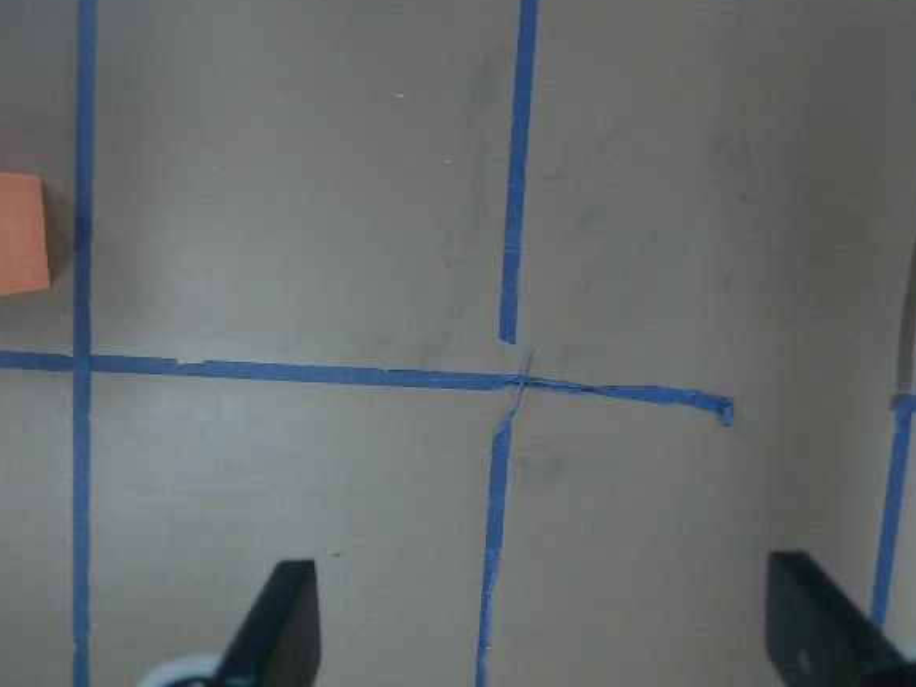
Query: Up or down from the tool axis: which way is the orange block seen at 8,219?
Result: up
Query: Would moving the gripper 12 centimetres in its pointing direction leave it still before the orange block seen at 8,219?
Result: yep
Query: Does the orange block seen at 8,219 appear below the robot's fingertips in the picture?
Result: nope
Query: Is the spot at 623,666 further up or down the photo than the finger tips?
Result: down
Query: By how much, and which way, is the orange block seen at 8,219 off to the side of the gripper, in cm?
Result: left: 26.2 centimetres
